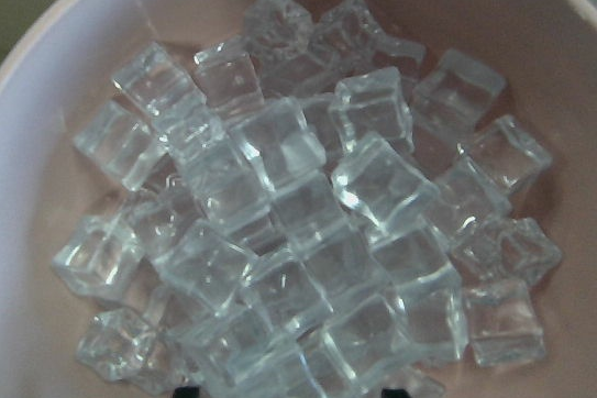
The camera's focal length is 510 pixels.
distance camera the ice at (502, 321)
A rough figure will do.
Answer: 7 in.
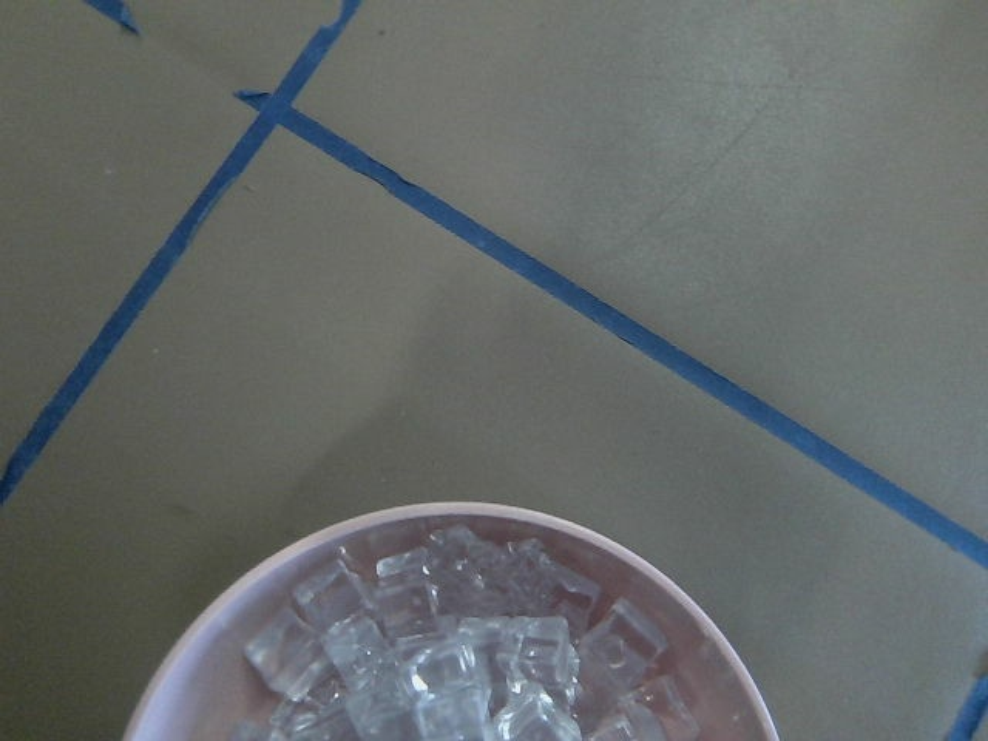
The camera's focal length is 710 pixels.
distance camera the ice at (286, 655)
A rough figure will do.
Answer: 10 in.
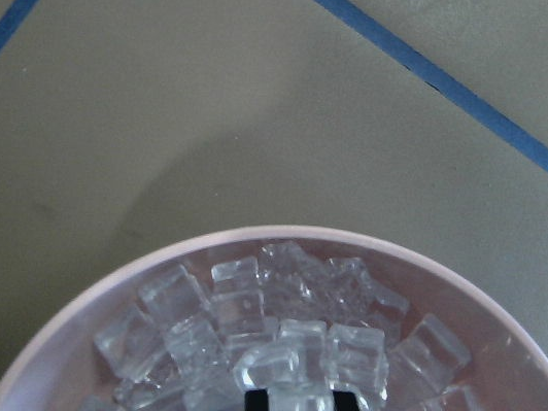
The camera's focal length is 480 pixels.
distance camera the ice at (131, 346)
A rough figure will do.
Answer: 8 in.
